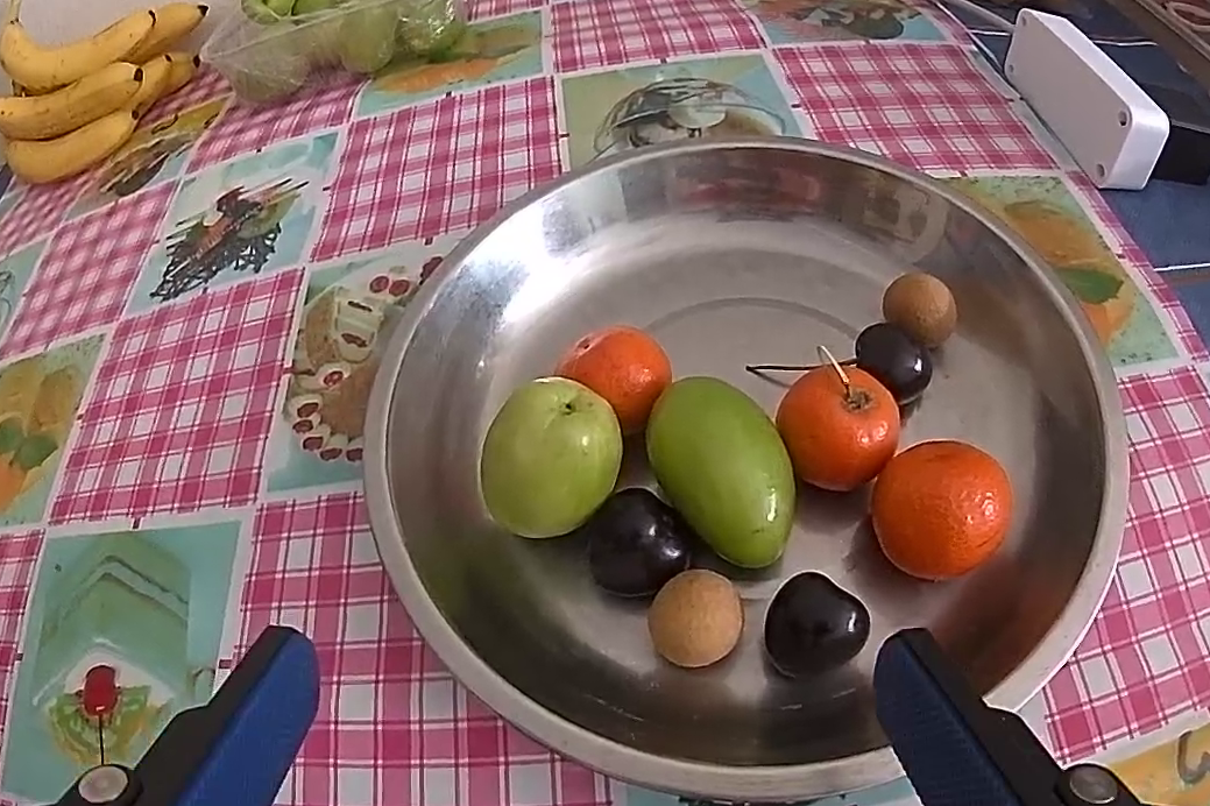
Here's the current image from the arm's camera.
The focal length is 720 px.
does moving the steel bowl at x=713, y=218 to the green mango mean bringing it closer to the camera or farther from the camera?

closer

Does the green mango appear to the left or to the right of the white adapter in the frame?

left

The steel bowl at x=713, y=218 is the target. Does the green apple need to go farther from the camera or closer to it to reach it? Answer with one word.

farther

